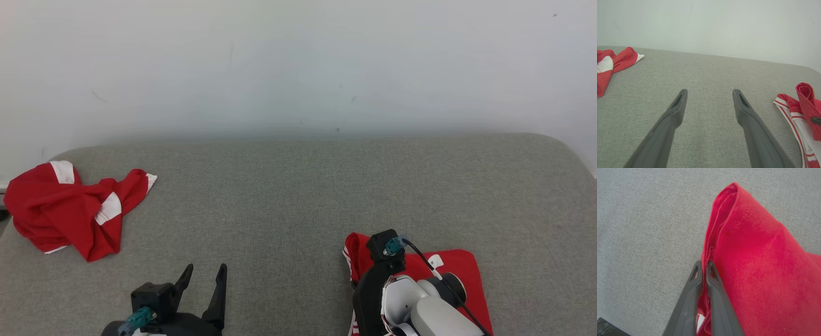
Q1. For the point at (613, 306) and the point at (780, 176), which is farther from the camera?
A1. the point at (780, 176)

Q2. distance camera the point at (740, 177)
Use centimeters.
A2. 18.8 centimeters

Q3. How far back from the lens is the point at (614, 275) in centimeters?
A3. 16.4 centimeters

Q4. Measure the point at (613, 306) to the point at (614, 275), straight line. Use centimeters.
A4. 4.4 centimeters

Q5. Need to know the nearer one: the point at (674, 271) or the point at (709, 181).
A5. the point at (674, 271)

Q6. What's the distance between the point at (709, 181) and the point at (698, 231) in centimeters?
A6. 9.2 centimeters

